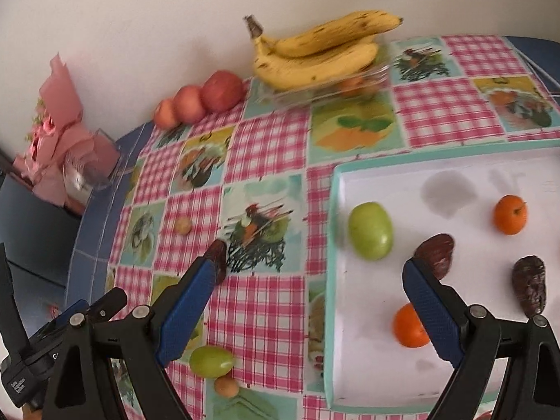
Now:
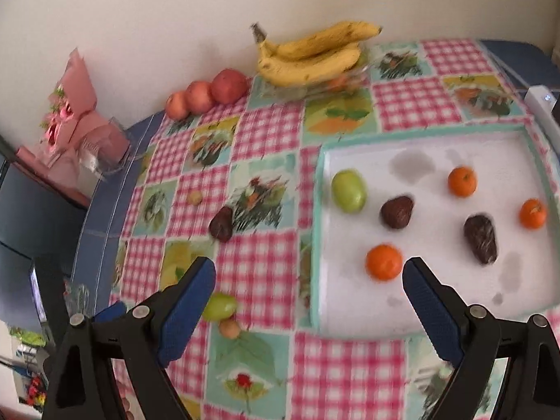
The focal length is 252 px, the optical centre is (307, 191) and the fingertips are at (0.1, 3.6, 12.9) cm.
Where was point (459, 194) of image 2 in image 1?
[507, 231]
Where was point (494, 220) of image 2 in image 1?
[543, 259]
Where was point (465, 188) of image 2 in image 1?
[514, 224]
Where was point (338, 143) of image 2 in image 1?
[355, 161]
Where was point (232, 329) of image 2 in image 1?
[230, 389]
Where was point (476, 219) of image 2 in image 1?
[527, 263]
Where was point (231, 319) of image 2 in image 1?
[228, 376]
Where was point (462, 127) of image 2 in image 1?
[504, 142]
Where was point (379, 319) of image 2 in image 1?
[405, 384]
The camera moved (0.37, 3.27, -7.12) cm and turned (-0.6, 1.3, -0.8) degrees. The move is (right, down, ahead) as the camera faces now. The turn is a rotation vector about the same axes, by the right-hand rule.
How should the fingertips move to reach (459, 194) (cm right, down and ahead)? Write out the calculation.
Match in image 1: (507, 231)
Lens distortion: too large to triangulate
Depth ≈ 24.4 cm
Right of the camera ≈ 17.0 cm
Down from the camera ≈ 0.4 cm
From the fingertips = (right, down, depth) - fingertips = (17.0, 0.4, 24.4) - (0.1, 3.6, 12.9) = (16.9, -3.2, 11.5) cm
Between the fingers? no
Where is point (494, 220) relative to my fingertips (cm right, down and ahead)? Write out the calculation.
Match in image 1: (543, 259)
Lens distortion: too large to triangulate
Depth ≈ 23.0 cm
Right of the camera ≈ 21.7 cm
Down from the camera ≈ 3.3 cm
From the fingertips = (right, down, depth) - fingertips = (21.7, 3.3, 23.0) - (0.1, 3.6, 12.9) = (21.6, -0.3, 10.1) cm
Between the fingers? no
